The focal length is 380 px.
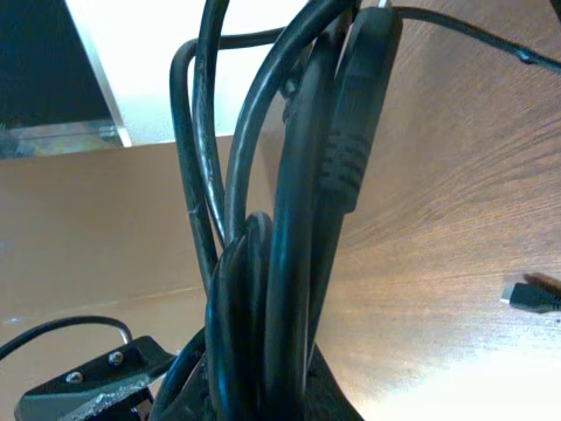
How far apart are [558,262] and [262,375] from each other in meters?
0.308

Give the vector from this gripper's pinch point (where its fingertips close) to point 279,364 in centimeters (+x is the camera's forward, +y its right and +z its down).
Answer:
(-2.7, 0.4, -0.7)

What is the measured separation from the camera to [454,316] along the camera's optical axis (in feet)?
1.349

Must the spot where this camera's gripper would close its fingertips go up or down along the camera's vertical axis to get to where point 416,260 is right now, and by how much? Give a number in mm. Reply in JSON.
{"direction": "down", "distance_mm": 25}

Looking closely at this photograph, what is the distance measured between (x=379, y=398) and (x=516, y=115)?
1.603 feet

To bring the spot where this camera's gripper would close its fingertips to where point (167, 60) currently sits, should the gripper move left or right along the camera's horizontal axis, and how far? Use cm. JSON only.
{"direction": "left", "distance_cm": 21.5}

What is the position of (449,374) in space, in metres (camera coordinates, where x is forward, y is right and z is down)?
(0.434, 0.190, 0.185)

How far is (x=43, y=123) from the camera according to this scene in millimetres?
966

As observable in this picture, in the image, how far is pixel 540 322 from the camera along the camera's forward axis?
0.312m

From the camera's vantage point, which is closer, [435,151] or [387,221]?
[435,151]

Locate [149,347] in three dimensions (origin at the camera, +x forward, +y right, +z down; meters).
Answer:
(0.213, -0.075, 0.078)

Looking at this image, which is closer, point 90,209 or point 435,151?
point 435,151

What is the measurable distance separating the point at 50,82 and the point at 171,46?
35.6 centimetres

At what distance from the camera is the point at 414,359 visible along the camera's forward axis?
0.499 metres

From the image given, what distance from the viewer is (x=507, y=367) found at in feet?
1.157

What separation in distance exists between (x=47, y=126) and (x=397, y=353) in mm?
995

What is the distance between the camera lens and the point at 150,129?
0.973 m

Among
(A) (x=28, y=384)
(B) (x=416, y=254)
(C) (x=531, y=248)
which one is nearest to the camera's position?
(C) (x=531, y=248)

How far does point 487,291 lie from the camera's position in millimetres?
361

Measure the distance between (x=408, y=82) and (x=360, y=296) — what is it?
0.344 metres

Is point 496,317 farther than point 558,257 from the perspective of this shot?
Yes

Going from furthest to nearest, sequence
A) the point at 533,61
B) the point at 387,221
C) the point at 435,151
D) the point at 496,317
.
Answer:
the point at 387,221 > the point at 435,151 > the point at 496,317 > the point at 533,61

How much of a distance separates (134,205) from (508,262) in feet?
2.897

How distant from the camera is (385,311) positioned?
0.553 m

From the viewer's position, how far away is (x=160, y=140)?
1046 mm

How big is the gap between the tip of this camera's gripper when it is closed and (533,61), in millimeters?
304

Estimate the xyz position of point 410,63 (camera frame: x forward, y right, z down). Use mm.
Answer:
(415, 141, -159)
